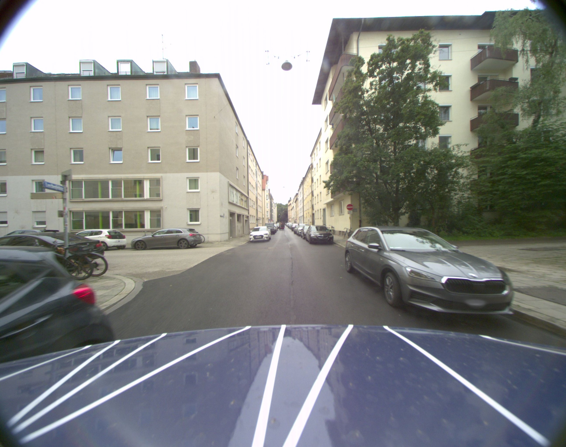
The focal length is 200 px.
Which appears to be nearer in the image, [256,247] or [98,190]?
[256,247]

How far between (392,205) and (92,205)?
81.3 feet

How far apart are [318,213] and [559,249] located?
27.1 m

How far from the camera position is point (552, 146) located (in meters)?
11.9

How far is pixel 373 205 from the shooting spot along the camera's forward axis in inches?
551

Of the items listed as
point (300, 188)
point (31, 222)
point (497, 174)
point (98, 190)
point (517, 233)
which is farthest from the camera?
point (300, 188)

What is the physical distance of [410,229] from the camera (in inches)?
586

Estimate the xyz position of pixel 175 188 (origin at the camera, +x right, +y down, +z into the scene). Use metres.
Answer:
(-9.48, -3.29, 17.43)

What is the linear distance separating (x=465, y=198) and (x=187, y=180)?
931 inches

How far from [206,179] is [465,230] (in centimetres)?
2054

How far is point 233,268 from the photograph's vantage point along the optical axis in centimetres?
748

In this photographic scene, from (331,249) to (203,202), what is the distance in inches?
458

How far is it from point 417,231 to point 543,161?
7483mm

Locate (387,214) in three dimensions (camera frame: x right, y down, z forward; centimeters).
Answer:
(745, -81, 1431)

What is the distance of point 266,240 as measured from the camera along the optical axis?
59.0 feet

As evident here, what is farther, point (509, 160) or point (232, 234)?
point (232, 234)

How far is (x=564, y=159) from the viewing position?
1118 cm

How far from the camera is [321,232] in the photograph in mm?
15372

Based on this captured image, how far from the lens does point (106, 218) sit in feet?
70.6

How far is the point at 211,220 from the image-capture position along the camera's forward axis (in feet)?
57.3

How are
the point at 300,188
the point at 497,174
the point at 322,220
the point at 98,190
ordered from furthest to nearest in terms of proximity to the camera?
the point at 300,188 → the point at 322,220 → the point at 98,190 → the point at 497,174

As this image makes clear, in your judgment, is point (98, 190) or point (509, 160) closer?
point (509, 160)

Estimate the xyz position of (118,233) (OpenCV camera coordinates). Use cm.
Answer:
(-1182, 56, 1415)
